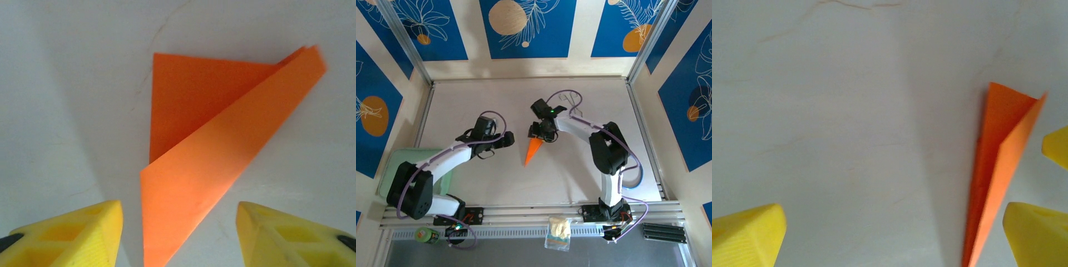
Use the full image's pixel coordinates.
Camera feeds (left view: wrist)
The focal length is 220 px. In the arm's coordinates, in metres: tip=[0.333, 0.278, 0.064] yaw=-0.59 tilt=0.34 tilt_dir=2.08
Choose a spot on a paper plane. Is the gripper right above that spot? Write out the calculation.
Paper plane: pixel (211, 150)
Where the gripper would land: (196, 177)
Error right in the picture ≈ 0.008 m
Error up in the picture ≈ 0.017 m
Picture right, in the arm's axes = (cos(yaw), sin(yaw)) = (cos(-0.59), sin(-0.59)) = (0.831, -0.556)
Picture up, in the arm's axes = (-sin(yaw), cos(yaw)) = (0.556, 0.831)
Move = error right × picture right + error up × picture up = 0.008 × (0.831, -0.556) + 0.017 × (0.556, 0.831) = (0.016, 0.010) m
Goal = tip + move = (0.333, 0.278) + (0.016, 0.010) = (0.349, 0.288) m
Distance to move = √(0.016² + 0.010²) = 0.019 m
Lined up (within 0.02 m)? 0.019 < 0.02, so yes
